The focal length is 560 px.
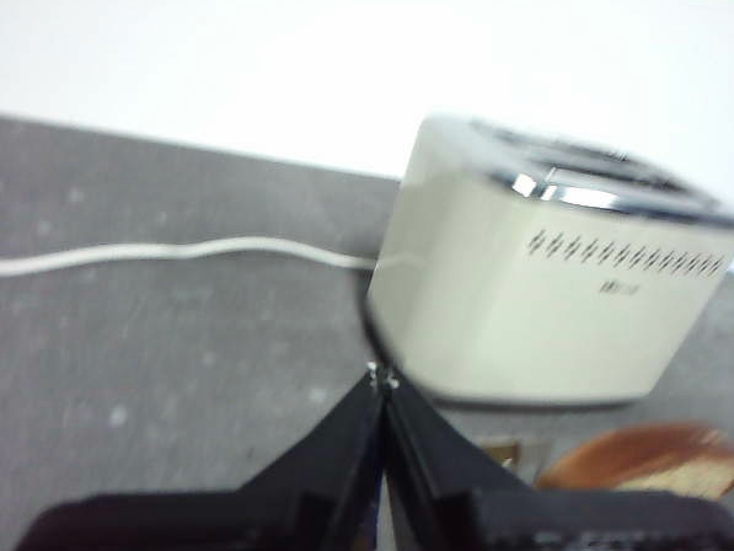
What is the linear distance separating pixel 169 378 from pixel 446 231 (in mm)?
202

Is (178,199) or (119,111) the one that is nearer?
(178,199)

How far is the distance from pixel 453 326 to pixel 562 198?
10.8 cm

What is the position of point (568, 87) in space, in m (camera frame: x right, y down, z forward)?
(0.316, -0.295, 0.869)

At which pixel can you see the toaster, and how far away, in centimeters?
(552, 277), 35.5 centimeters

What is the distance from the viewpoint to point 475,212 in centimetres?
33.9

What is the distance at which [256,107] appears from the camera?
74.9 cm

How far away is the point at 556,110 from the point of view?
0.884 metres

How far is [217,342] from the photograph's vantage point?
0.408 m

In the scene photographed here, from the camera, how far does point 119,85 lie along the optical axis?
68.4 cm

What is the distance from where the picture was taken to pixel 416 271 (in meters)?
0.390

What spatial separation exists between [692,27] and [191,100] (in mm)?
768

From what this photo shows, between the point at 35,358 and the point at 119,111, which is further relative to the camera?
the point at 119,111

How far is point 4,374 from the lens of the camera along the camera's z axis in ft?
1.095

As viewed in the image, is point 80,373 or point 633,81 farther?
point 633,81

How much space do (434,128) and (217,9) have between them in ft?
1.378

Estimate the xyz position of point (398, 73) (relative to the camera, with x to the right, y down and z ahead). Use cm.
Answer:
(4.5, -28.4, 78.3)

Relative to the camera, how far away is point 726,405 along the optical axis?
52.8 cm

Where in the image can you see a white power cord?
[165,252]
